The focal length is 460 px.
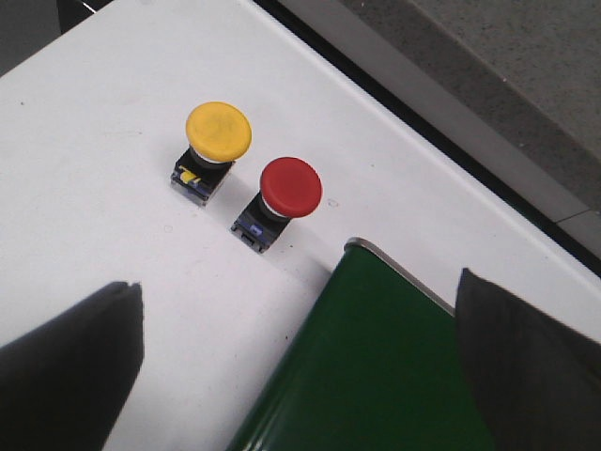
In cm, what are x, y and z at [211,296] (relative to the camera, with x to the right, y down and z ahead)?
(-5.8, 5.8, 30.0)

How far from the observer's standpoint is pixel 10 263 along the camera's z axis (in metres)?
0.268

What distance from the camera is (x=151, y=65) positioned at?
1.134 feet

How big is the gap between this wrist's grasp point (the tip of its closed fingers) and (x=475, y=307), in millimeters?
43

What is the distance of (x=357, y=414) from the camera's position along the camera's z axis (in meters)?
0.240

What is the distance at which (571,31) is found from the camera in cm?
39.0

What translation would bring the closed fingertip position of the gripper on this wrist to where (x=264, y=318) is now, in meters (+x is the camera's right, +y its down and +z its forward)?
(-0.024, 0.041, 0.190)

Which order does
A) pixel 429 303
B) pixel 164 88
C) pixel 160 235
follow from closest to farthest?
pixel 429 303, pixel 160 235, pixel 164 88

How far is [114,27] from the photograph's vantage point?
34.6 centimetres

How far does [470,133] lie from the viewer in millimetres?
393

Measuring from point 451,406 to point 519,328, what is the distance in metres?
0.197

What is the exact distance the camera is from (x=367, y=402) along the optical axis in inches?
9.60

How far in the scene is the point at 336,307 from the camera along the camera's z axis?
0.842 ft

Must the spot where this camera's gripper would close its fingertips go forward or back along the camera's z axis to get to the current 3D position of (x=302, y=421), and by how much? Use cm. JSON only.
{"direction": "forward", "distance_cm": 11.2}

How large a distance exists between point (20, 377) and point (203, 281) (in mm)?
236

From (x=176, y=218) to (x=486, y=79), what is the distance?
244 millimetres

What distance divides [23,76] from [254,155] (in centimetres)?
16.2

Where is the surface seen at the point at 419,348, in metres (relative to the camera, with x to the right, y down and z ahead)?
(0.067, 0.081, 0.266)

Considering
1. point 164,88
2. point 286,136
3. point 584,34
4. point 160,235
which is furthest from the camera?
point 584,34

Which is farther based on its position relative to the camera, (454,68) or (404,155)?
(404,155)

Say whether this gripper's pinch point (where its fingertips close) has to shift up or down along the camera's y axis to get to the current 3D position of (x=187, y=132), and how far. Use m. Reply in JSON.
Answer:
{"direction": "up", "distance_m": 0.075}

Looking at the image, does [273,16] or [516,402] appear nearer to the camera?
[516,402]

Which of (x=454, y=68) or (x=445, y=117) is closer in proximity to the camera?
(x=454, y=68)

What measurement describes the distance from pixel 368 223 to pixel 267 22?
19.4cm

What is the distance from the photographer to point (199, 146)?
0.260 meters

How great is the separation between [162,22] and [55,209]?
170 millimetres

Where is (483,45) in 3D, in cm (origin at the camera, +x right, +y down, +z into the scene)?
(13.2, -11.7, 34.0)
